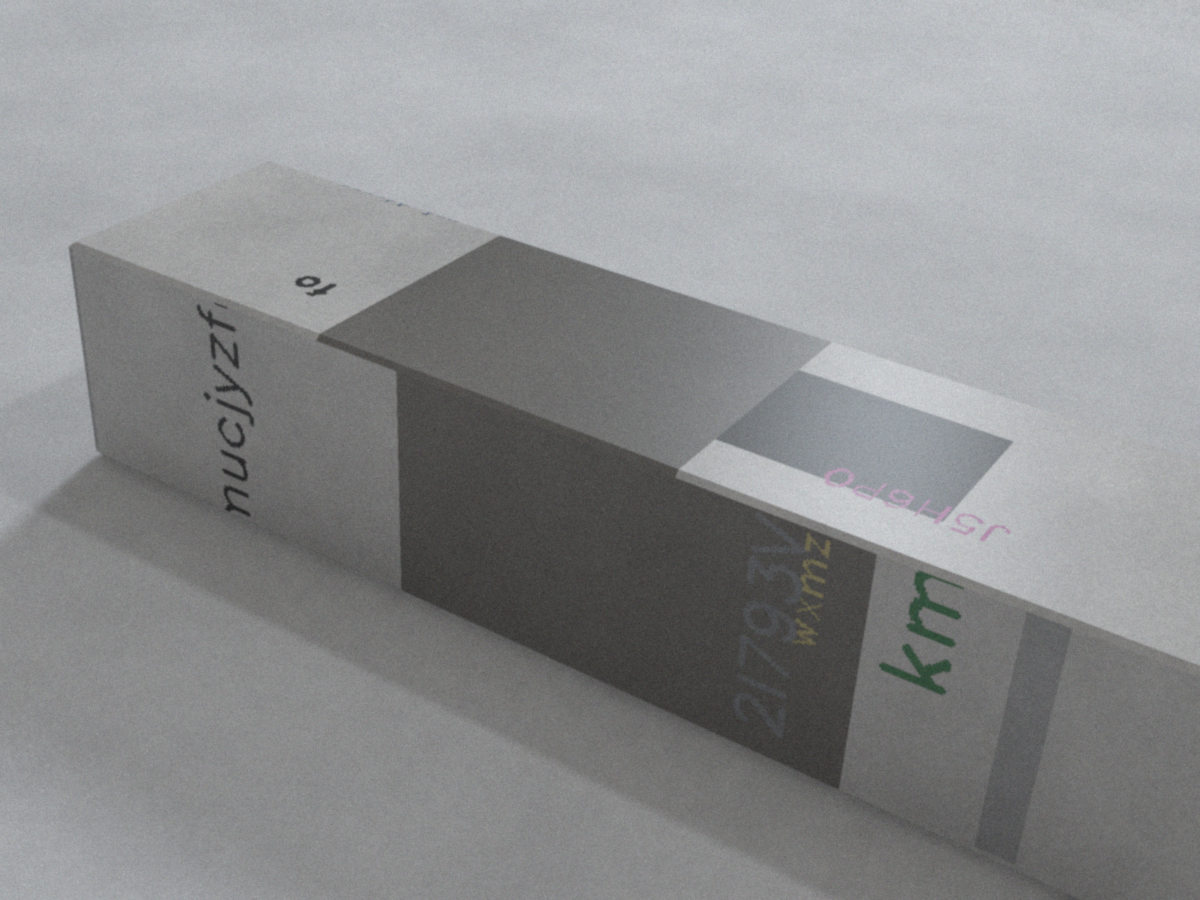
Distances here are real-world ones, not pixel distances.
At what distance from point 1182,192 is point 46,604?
10.89 inches

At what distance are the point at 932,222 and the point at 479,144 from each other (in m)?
0.109

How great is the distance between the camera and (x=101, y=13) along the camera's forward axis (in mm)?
466

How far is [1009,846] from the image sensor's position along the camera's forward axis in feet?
0.644

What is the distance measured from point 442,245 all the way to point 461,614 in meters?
0.058

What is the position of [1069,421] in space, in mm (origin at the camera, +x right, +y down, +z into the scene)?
(61, -4, 215)

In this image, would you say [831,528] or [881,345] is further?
[881,345]

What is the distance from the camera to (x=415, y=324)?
0.756 ft

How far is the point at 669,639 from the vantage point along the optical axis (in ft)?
0.699

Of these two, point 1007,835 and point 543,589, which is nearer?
point 1007,835

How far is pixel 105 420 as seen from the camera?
0.263 metres

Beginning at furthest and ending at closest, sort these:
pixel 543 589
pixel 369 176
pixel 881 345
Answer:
pixel 369 176
pixel 881 345
pixel 543 589

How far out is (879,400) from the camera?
0.715 ft

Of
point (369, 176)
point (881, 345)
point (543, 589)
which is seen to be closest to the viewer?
point (543, 589)

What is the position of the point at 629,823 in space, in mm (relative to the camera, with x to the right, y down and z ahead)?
(4, 46, 202)

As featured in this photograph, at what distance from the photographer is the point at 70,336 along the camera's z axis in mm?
302

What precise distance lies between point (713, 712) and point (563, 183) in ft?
0.616

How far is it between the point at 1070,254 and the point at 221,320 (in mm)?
196

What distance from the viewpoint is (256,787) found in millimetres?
205

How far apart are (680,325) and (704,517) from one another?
0.042 m

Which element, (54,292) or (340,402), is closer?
(340,402)

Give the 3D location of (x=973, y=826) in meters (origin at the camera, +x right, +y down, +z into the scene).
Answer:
(0.045, 0.045, 0.198)

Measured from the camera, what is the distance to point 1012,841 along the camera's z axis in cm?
19.6
